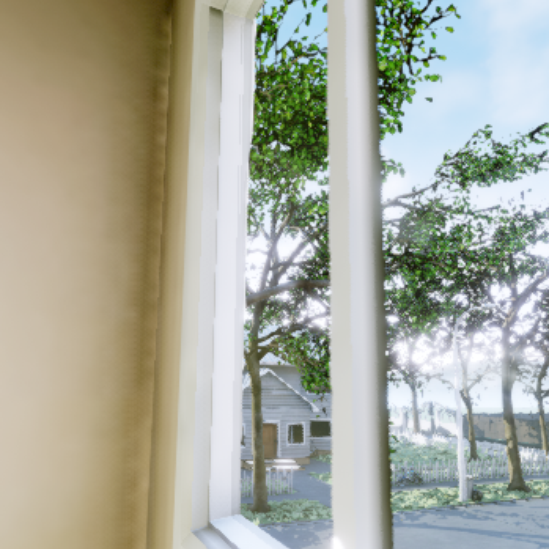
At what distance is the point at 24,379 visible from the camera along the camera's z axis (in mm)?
1372

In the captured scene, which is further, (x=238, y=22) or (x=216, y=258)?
(x=238, y=22)

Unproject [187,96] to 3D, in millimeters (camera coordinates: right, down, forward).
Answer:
(-239, -485, 1400)

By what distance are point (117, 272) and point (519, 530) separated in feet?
69.3

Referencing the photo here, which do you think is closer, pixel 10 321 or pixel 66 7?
pixel 10 321

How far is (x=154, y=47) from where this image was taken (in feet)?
5.68

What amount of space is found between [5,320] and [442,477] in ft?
99.4

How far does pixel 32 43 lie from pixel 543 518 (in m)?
24.0

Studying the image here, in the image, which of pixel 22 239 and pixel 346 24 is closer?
pixel 346 24

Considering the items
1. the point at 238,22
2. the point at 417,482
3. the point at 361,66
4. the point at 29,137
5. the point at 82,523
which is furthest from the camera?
the point at 417,482

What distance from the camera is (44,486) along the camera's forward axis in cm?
134

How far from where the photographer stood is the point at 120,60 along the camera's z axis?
1672 millimetres

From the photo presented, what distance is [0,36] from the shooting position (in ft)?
5.03

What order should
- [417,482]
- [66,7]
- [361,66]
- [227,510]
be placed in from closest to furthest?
[361,66]
[227,510]
[66,7]
[417,482]

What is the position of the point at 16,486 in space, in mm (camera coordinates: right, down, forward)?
(-692, 571, 1313)

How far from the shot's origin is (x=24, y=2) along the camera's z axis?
1584 millimetres

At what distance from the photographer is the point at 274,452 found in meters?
30.4

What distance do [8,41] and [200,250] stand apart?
3.30 ft

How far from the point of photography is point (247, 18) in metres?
1.25

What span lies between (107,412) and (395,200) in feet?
61.9

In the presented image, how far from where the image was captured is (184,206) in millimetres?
1314

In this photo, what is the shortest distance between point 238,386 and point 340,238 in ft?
1.77

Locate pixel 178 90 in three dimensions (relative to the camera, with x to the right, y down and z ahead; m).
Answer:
(-0.29, -0.55, 1.54)
